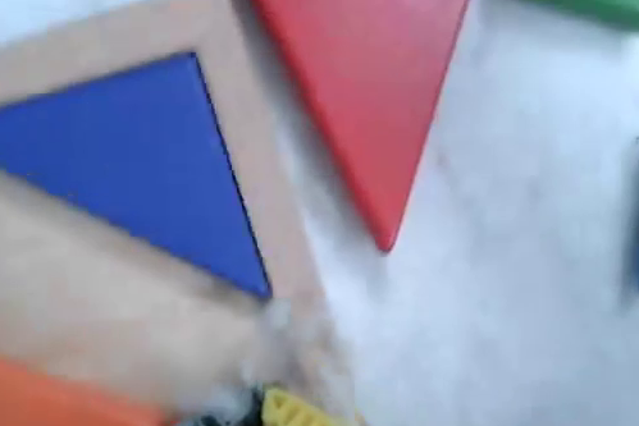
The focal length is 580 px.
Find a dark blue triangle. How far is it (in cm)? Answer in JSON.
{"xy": [126, 156], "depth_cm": 10.9}
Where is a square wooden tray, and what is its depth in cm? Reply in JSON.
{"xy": [266, 182], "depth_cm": 11.3}
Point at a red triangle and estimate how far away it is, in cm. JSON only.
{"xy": [365, 82], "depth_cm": 11.0}
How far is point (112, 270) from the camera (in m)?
0.116
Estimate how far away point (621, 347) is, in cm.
13.2
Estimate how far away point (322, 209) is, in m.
0.120
